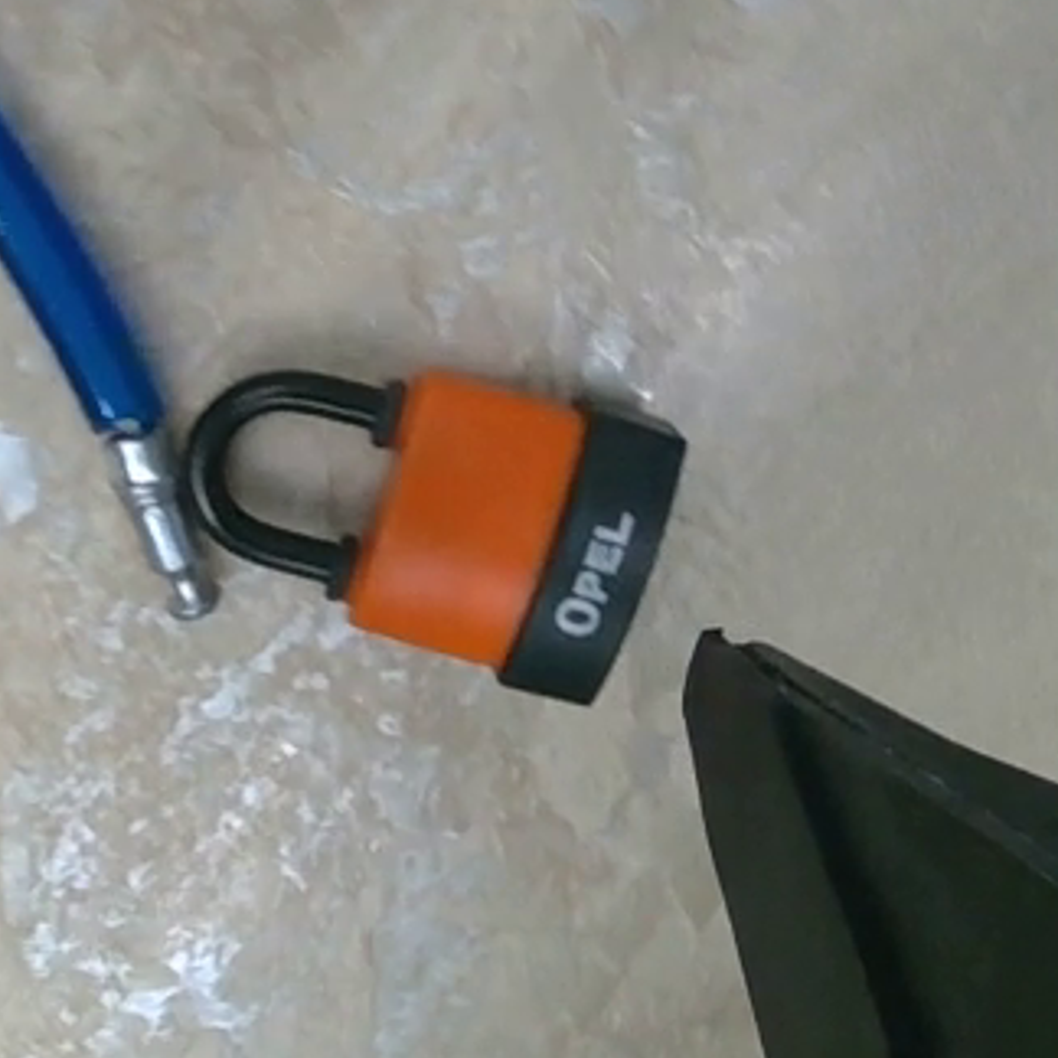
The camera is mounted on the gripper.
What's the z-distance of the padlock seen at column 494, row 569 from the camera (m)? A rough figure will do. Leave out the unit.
0.21
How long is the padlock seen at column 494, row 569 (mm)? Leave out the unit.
71
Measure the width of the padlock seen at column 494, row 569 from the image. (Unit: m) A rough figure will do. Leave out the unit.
0.04
